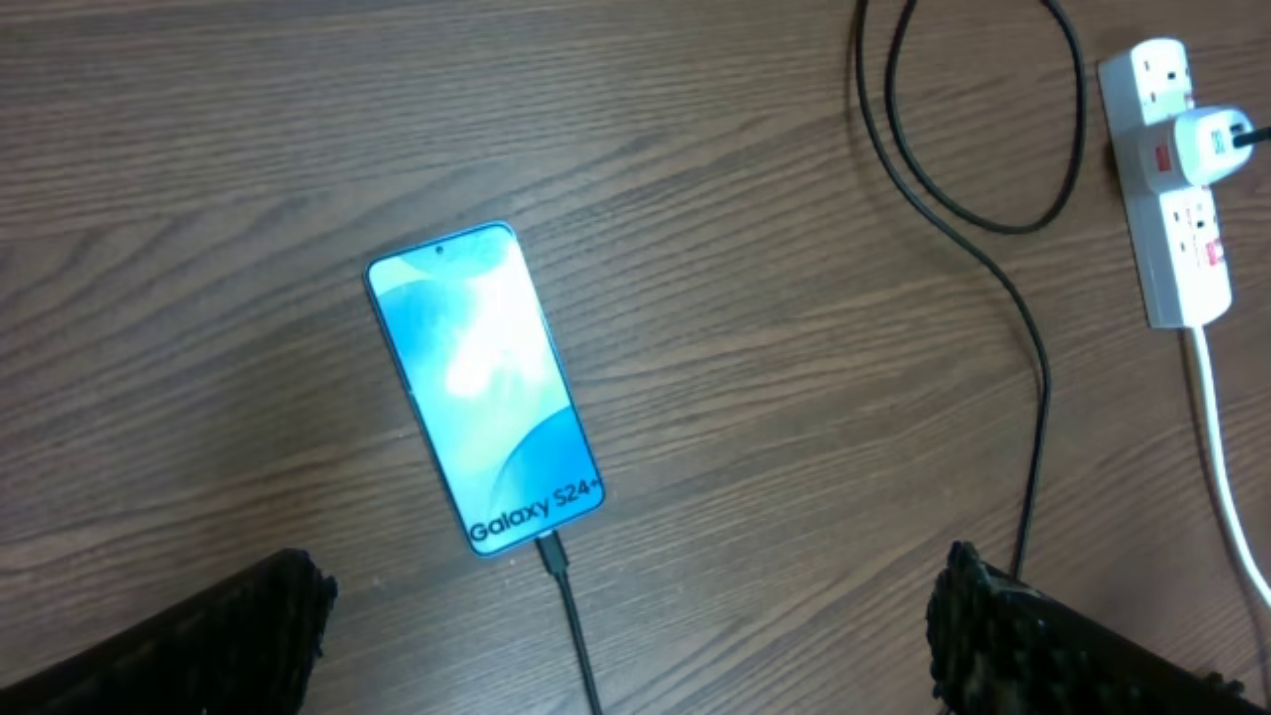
how long the phone at [451, 286] is? 0.157 m
how wide the phone at [451, 286] is? 0.073 m
